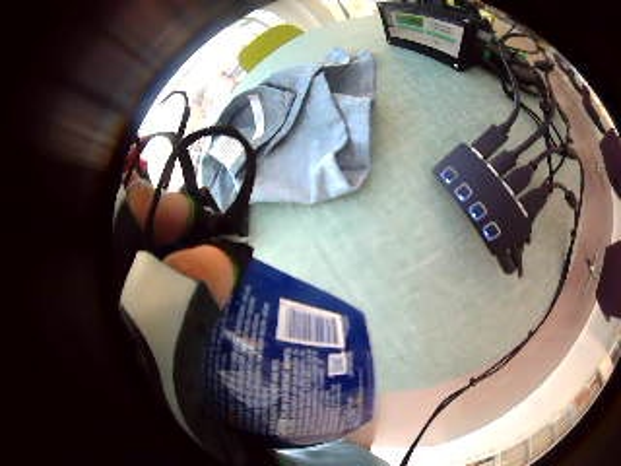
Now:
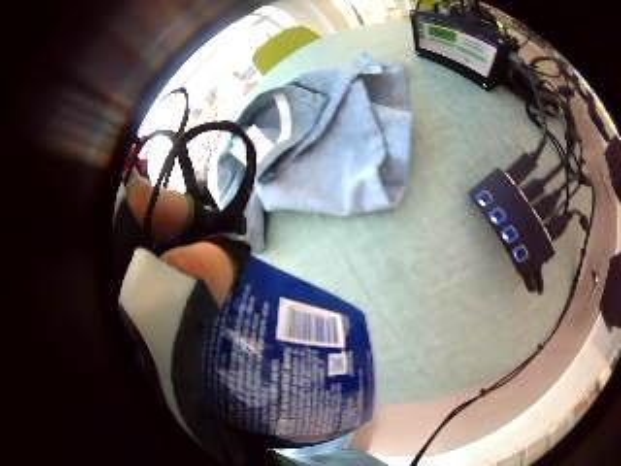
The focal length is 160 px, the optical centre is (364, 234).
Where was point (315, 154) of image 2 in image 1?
[286, 147]
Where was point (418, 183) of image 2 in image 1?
[382, 166]
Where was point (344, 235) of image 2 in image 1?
[314, 222]
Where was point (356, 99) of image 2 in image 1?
[318, 92]
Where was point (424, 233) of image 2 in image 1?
[389, 216]
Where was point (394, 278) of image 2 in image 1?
[363, 262]
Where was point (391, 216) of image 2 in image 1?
[356, 200]
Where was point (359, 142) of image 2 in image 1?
[325, 131]
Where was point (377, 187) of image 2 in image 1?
[335, 172]
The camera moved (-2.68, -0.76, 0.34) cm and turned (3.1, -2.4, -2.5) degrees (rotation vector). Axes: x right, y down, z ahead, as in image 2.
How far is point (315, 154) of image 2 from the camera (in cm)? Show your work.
Match in image 1: (286, 147)
Lens distortion: too large to triangulate
Depth by eye ≈ 17.3 cm
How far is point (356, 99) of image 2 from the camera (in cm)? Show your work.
Match in image 1: (318, 92)
Lens distortion: too large to triangulate
Depth by eye ≈ 12.1 cm
